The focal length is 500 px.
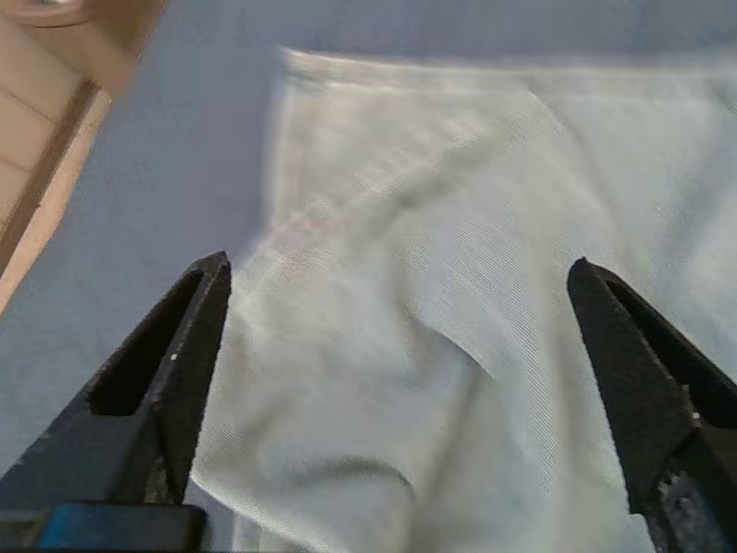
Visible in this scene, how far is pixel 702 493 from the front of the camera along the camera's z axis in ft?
0.229

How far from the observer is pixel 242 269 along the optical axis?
31.2 centimetres

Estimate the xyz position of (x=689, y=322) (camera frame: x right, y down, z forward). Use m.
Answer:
(0.158, 0.023, 0.244)

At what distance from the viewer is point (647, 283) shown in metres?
0.255

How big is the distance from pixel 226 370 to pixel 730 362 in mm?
268

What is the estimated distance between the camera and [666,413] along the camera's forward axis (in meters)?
0.078

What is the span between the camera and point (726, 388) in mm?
78

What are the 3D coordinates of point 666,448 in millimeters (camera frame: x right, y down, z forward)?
(47, 27, 77)

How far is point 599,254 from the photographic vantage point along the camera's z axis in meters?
0.264

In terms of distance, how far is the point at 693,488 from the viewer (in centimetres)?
7.1

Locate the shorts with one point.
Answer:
[477, 230]

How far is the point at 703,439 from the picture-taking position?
7.0cm
